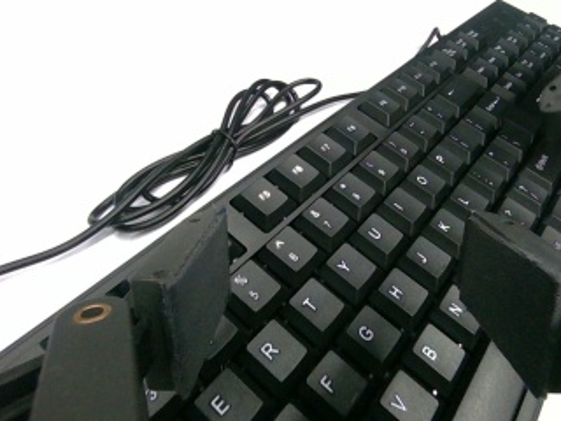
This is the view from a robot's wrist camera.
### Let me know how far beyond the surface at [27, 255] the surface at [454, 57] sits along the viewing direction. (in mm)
about 77 mm

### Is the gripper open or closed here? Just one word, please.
Open

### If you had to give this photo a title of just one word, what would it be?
Keyboard

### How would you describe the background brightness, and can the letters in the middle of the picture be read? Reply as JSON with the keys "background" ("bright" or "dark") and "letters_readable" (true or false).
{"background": "bright", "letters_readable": true}

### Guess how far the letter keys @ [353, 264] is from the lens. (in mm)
about 130 mm

